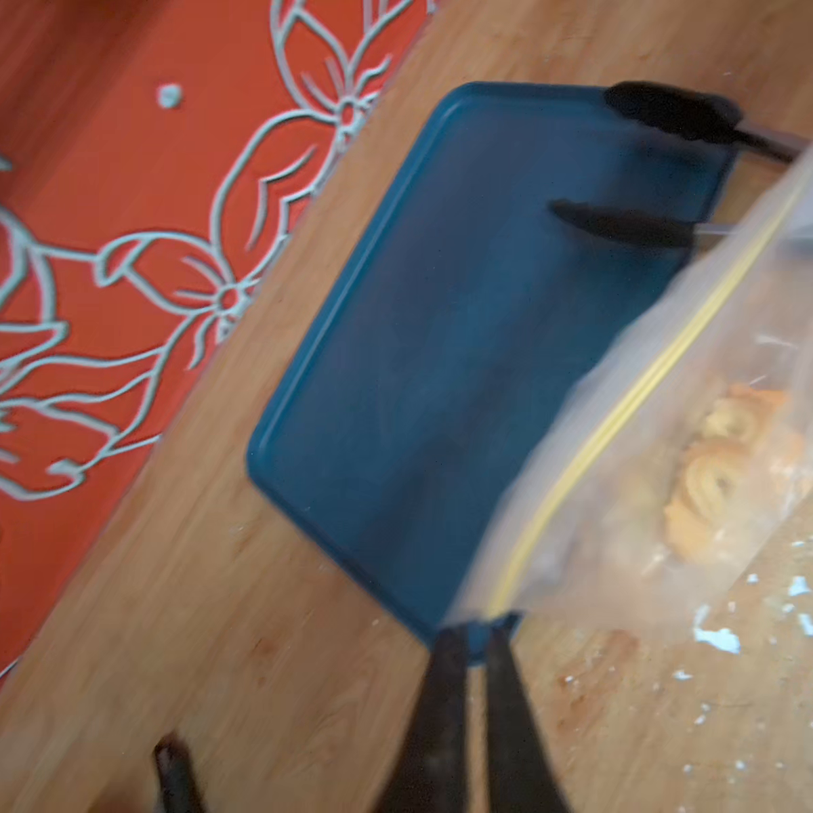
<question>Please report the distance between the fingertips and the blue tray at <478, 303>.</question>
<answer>Looks like 270 mm.</answer>
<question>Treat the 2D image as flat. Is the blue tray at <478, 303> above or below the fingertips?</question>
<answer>The blue tray at <478, 303> appears above the fingertips in the 2D image.</answer>
